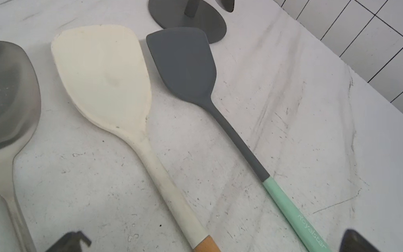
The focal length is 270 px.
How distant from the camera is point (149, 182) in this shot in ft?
0.841

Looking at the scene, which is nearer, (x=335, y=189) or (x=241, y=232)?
(x=241, y=232)

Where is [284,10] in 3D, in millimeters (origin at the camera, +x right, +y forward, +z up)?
(205, 635, 268)

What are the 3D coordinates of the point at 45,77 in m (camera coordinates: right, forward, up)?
(-0.163, 0.275, 0.048)

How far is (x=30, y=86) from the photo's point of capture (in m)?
0.233

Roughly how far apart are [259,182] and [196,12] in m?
0.293

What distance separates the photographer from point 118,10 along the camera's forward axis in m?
0.381

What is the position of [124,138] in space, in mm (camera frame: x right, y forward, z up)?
(-74, 263, -10)

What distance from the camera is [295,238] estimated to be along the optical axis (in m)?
0.282

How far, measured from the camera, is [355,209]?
333 millimetres

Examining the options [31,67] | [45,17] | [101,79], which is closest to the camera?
[31,67]

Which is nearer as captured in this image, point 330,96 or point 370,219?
point 370,219

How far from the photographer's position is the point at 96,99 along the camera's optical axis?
263 millimetres

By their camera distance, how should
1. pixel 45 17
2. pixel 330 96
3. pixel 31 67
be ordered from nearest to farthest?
pixel 31 67 < pixel 45 17 < pixel 330 96

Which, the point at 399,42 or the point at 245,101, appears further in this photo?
the point at 399,42

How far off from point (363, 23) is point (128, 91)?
546 millimetres

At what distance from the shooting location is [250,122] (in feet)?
1.149

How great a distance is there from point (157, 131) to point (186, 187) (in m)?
0.064

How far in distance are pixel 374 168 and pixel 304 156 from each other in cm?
11.9

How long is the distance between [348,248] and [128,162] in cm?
20.3

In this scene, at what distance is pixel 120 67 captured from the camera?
287 mm

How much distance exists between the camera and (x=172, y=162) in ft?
0.908

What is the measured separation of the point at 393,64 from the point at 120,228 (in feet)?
1.995
